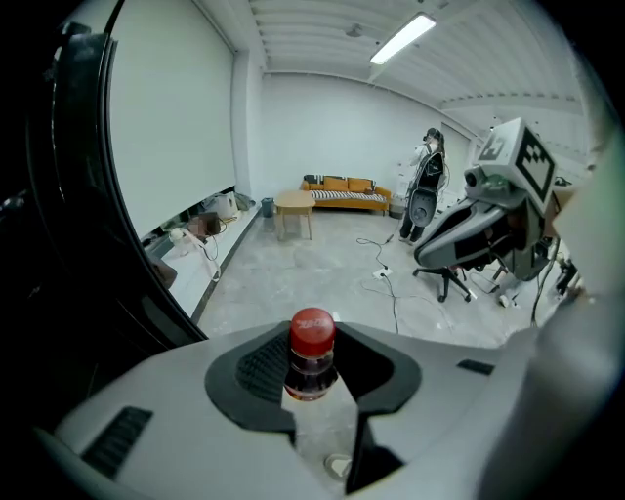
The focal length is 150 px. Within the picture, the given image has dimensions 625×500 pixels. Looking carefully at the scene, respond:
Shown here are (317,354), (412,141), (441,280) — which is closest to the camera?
(317,354)

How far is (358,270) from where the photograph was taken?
4.733 feet

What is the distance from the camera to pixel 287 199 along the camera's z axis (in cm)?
184.6

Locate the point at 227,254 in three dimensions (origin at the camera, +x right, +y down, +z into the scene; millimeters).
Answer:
(-863, 49, 1383)

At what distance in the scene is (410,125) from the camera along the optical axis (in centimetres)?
233.9

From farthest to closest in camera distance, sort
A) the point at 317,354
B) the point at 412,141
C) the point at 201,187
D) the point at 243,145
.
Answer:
the point at 412,141
the point at 243,145
the point at 201,187
the point at 317,354

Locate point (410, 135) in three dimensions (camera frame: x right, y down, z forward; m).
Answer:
(2.233, -2.591, 2.461)

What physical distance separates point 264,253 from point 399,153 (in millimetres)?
3534

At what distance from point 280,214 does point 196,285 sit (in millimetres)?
1158

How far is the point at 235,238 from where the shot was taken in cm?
160.1

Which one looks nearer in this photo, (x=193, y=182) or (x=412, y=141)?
(x=193, y=182)

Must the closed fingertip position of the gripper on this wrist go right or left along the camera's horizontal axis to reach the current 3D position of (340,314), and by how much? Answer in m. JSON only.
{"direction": "right", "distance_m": 0.199}

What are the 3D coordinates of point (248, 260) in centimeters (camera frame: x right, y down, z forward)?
(-67.1, 11.4, 149.1)

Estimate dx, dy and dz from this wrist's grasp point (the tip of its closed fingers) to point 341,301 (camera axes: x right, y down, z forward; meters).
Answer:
(0.224, 0.354, 1.001)

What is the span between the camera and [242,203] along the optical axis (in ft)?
5.410

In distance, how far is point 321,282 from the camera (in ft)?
4.194

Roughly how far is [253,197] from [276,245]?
98.8 centimetres

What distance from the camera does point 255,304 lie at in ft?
3.421

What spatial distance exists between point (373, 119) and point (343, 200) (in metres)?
1.899

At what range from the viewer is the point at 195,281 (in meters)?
0.865

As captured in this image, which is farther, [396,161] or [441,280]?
[396,161]

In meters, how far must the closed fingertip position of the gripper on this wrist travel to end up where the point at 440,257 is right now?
0.136

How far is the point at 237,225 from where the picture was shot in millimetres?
1642

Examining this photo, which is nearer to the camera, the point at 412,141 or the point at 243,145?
the point at 243,145

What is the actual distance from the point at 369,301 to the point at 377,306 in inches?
2.89

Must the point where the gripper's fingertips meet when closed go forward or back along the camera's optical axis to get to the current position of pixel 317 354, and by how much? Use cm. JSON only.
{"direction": "back", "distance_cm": 2.3}

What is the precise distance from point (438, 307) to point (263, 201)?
2.739 metres
